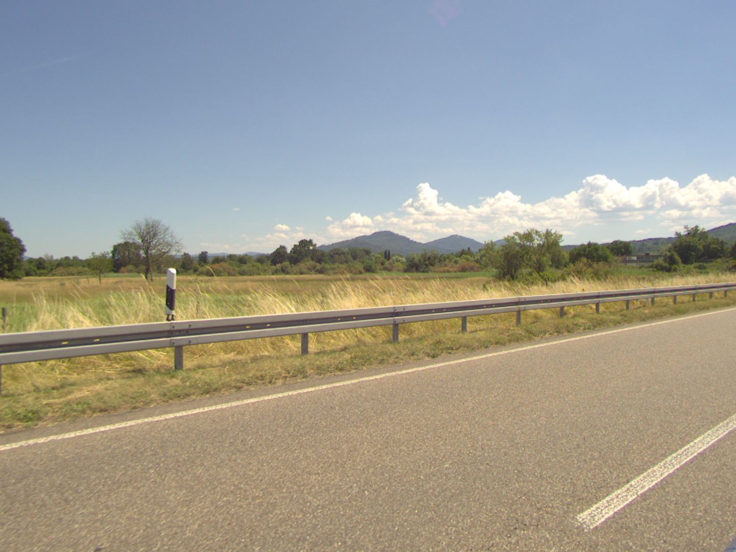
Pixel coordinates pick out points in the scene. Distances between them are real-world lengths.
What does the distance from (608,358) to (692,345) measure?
98.4 inches

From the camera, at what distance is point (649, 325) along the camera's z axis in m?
12.9

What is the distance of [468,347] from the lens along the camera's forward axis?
9451 millimetres

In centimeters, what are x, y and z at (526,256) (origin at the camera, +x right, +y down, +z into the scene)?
(1591, -192, 5583)

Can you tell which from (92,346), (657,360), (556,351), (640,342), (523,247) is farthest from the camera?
(523,247)

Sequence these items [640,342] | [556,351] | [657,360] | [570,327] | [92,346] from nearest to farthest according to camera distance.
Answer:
1. [92,346]
2. [657,360]
3. [556,351]
4. [640,342]
5. [570,327]

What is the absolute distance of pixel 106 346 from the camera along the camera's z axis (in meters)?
5.91

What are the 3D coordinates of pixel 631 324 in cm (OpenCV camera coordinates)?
(623, 109, 1334)

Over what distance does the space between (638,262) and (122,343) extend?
161ft

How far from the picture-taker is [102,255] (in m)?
77.0

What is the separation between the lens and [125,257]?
74291 millimetres

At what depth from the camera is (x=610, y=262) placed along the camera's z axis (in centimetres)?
4805

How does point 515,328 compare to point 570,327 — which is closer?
point 515,328

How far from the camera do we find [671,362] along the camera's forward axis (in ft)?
27.4

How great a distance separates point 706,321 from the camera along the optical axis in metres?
14.4

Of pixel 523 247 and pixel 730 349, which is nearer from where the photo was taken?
pixel 730 349

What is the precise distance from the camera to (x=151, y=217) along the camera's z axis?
249 feet

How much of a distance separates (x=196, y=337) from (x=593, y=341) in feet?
24.2

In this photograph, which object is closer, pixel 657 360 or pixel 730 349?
pixel 657 360

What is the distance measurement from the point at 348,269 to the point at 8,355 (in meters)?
7.24

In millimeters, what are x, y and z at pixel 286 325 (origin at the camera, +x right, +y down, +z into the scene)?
(-1180, 678, 7686)

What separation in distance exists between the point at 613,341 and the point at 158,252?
76.0 metres

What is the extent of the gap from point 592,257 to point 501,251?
37.1 ft
